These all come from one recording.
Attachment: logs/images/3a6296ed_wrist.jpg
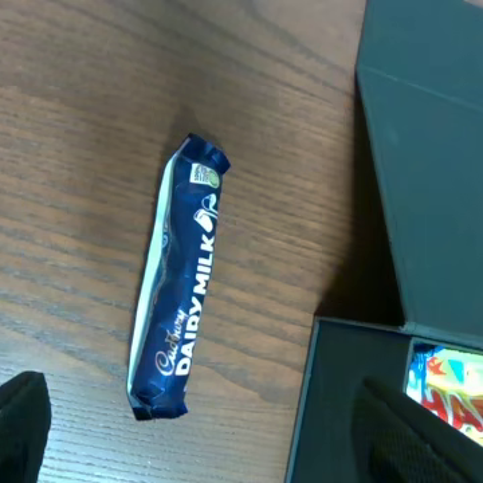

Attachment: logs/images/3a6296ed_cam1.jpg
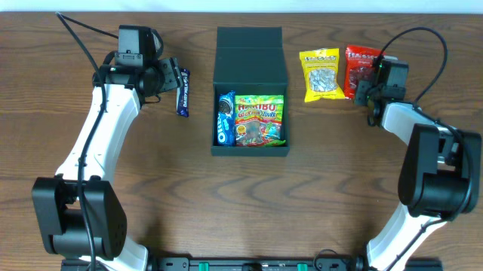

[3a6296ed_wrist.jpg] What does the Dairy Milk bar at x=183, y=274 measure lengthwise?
0.149 m
